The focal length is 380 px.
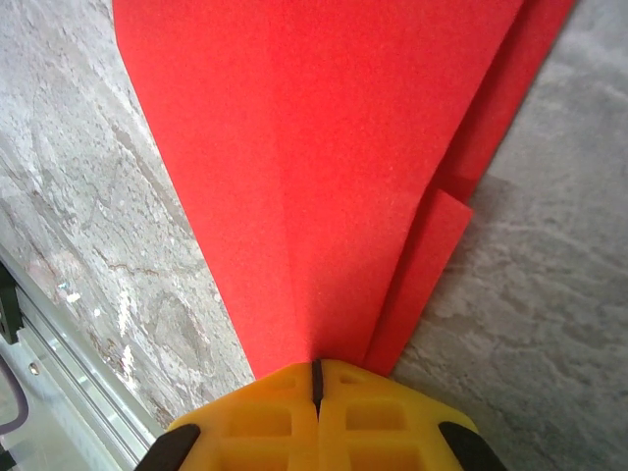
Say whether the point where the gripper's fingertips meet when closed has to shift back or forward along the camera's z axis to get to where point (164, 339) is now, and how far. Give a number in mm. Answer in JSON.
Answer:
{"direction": "forward", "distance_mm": 51}

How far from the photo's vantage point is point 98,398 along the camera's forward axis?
0.739 ft

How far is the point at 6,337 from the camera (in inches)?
11.44

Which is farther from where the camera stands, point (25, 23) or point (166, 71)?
point (25, 23)

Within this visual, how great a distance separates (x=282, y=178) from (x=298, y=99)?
17 mm

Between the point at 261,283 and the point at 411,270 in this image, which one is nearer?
the point at 411,270

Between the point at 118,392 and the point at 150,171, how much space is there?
0.145 m

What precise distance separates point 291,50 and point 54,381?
0.314 meters

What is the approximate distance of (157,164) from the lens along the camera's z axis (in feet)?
0.362

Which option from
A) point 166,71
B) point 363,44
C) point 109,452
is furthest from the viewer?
point 109,452

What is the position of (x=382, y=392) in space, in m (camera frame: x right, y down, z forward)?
(0.013, 0.030, 0.074)

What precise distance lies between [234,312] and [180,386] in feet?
0.203

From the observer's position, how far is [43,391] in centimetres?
30.5

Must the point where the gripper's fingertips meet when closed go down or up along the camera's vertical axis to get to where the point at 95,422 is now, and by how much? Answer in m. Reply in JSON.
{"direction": "down", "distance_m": 0.085}

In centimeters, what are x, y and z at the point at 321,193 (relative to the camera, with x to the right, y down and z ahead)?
(0.1, -0.8, 7.6)

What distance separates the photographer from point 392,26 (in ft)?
0.189

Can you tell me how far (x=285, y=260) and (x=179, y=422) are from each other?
0.039m

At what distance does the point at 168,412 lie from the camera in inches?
6.49

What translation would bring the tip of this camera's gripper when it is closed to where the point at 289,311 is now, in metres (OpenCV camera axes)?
(-0.007, -0.017, 0.001)

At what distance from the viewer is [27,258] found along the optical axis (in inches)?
8.73

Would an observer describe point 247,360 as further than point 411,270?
Yes

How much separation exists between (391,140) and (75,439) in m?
0.346

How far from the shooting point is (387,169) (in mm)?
66

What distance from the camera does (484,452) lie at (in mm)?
55

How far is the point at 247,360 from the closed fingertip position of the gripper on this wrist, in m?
0.029

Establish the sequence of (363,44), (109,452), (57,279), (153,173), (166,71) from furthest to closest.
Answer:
(109,452)
(57,279)
(153,173)
(166,71)
(363,44)

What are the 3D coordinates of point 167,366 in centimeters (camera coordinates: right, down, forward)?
(-5.8, 5.2, 15.0)
